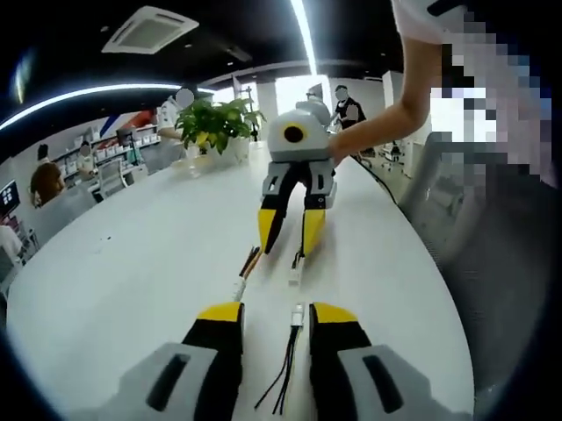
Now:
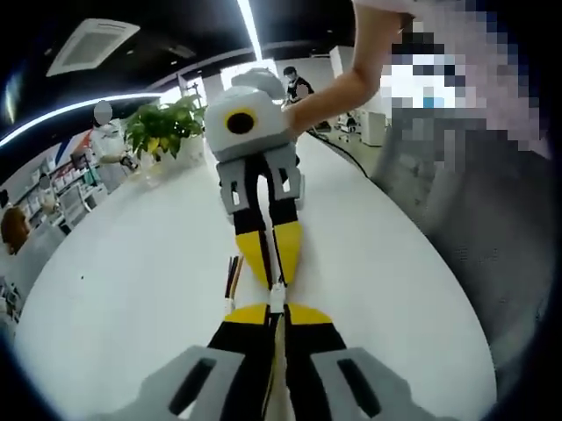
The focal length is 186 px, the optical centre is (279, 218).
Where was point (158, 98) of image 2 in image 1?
[211, 95]
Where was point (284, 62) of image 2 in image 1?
[337, 80]
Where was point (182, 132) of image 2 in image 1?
[230, 131]
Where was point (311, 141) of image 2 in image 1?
[352, 164]
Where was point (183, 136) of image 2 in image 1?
[231, 136]
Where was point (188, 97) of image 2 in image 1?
[241, 100]
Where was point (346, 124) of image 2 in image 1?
[390, 153]
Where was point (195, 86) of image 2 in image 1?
[248, 90]
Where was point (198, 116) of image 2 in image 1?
[248, 119]
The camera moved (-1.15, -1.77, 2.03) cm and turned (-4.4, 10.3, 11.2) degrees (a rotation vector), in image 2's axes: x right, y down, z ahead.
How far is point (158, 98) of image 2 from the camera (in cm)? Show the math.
Match in image 1: (211, 95)
Lens distortion: too large to triangulate
Depth by eye ≈ 381.0 cm
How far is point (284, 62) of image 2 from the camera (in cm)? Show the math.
Match in image 1: (337, 80)
Lens distortion: too large to triangulate
Depth by eye ≈ 371.7 cm
